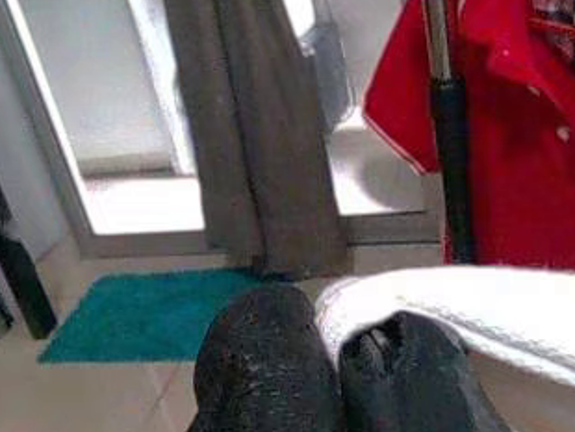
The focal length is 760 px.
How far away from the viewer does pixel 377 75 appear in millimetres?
711

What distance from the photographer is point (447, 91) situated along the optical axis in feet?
1.915

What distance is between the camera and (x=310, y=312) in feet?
0.275

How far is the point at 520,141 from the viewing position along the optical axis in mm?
588

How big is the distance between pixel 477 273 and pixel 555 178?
1.716 ft

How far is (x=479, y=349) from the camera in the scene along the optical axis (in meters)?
0.084

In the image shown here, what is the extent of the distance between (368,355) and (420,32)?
2.025 feet

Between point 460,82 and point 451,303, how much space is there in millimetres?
522

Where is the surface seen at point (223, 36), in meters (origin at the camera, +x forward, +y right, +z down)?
(1.450, -0.121, -0.338)

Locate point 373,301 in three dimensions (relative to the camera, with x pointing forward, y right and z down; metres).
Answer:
(0.083, 0.009, 0.009)

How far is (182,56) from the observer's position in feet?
4.863

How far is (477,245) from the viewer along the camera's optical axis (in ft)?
2.218

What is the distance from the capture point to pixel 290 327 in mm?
79

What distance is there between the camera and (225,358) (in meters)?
0.074

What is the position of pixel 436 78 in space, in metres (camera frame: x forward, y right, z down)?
(0.584, 0.113, -0.103)
